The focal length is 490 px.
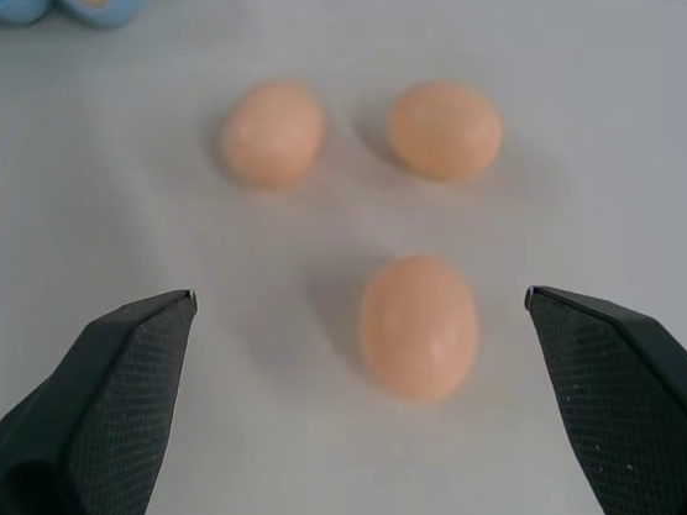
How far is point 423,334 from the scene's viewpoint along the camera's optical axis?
0.493 feet

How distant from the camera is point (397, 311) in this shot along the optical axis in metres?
0.155

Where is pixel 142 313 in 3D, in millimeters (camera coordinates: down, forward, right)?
(9, 80, -33)

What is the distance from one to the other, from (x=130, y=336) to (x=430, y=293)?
0.104m

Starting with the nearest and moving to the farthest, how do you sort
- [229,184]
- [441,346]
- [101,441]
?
[101,441] < [441,346] < [229,184]

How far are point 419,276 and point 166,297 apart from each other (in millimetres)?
90

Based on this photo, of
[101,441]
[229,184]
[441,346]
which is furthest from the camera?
[229,184]

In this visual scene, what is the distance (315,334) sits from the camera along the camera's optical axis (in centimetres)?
18.1

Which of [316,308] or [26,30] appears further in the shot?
[26,30]

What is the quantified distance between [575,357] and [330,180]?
0.152m

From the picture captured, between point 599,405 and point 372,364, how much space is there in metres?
0.089

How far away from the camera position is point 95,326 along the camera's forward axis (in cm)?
7.4

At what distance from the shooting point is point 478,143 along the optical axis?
0.660 feet

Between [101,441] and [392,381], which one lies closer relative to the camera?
[101,441]

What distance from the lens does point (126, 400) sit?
0.069 meters

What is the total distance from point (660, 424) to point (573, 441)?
0.024 metres

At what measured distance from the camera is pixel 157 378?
0.266 ft

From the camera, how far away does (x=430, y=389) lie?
15.2cm

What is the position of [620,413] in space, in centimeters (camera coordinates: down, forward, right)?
(2.3, 7.1, 4.1)

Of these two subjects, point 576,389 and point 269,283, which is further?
point 269,283

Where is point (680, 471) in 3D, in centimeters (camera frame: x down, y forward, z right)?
(2.7, 6.0, 4.2)

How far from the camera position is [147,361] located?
7.7 cm
